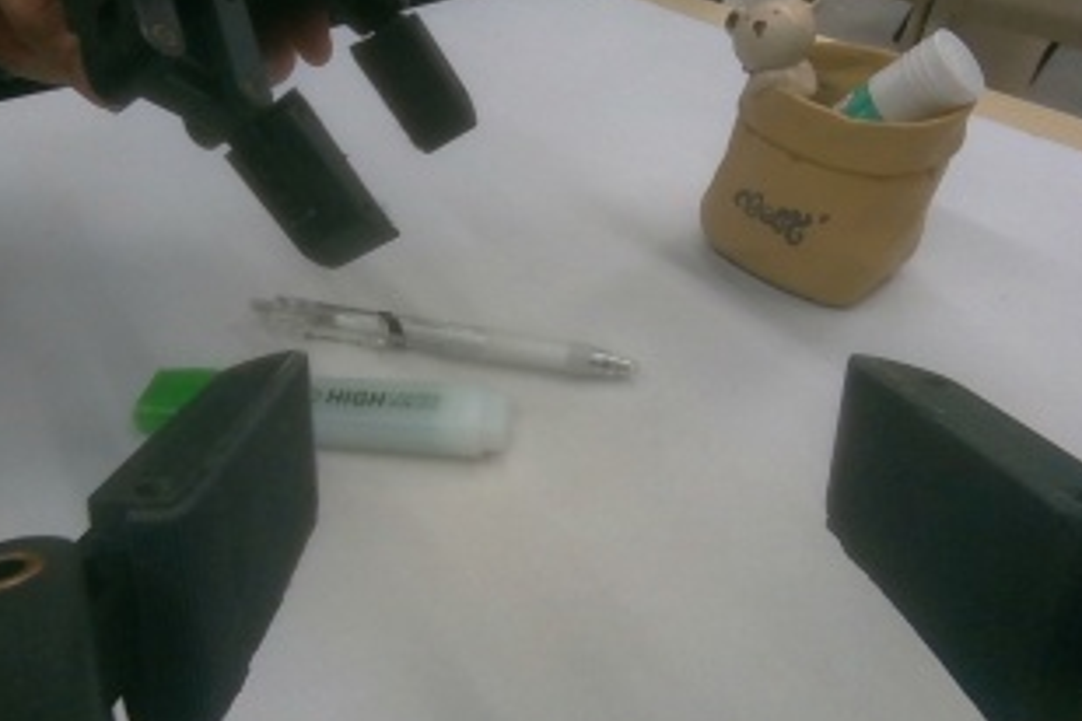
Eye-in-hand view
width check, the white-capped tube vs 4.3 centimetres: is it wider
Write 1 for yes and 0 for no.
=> 0
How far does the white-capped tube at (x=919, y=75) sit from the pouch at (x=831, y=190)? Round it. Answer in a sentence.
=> distance from the pouch to the white-capped tube is roughly 4 centimetres
